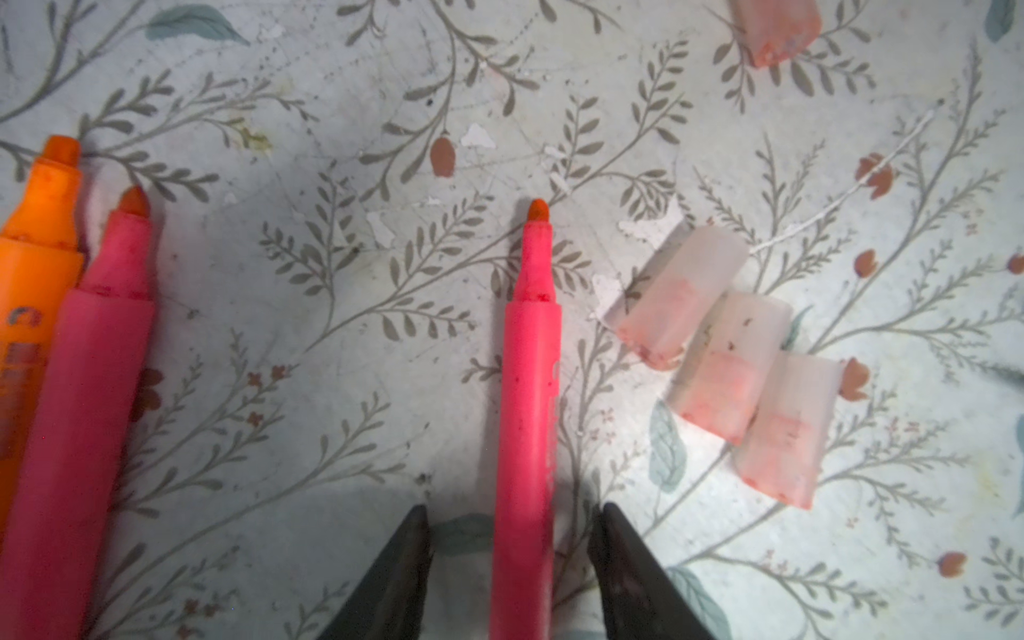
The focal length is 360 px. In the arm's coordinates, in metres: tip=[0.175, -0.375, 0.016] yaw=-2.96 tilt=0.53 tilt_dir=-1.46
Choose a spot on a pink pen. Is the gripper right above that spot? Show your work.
Pink pen: pixel (524, 552)
Going straight down, the gripper lands at: (509, 527)
Error right in the picture ~ 0.003 m
Error up in the picture ~ -0.001 m
Picture right, in the arm's axes = (cos(yaw), sin(yaw)) = (cos(-2.96), sin(-2.96)) = (-0.984, -0.181)
Picture up, in the arm's axes = (-sin(yaw), cos(yaw)) = (0.181, -0.984)
Move = error right * picture right + error up * picture up = 0.003 * (-0.984, -0.181) + (-0.001) * (0.181, -0.984) = (-0.003, 0.000) m
New position = tip + move = (0.175, -0.375) + (-0.003, 0.000) = (0.172, -0.375) m
Distance to move = sqrt((-0.003)**2 + 0.000**2) = 0.003 m
Lined up (within 0.02 m)? 0.003 < 0.02, so yes
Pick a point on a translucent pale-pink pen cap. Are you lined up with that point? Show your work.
Translucent pale-pink pen cap: pixel (780, 452)
Going straight down, the gripper lands at: (509, 527)
Error right in the picture ~ 0.070 m
Error up in the picture ~ 0.019 m
Picture right, in the arm's axes = (cos(yaw), sin(yaw)) = (cos(-2.96), sin(-2.96)) = (-0.984, -0.181)
Picture up, in the arm's axes = (-sin(yaw), cos(yaw)) = (0.181, -0.984)
Move = error right * picture right + error up * picture up = 0.070 * (-0.984, -0.181) + 0.019 * (0.181, -0.984) = (-0.065, -0.031) m
New position = tip + move = (0.175, -0.375) + (-0.065, -0.031) = (0.110, -0.406) m
Distance to move = sqrt((-0.065)**2 + (-0.031)**2) = 0.072 m
Lined up (within 0.02 m)? 0.072 >= 0.02, so no
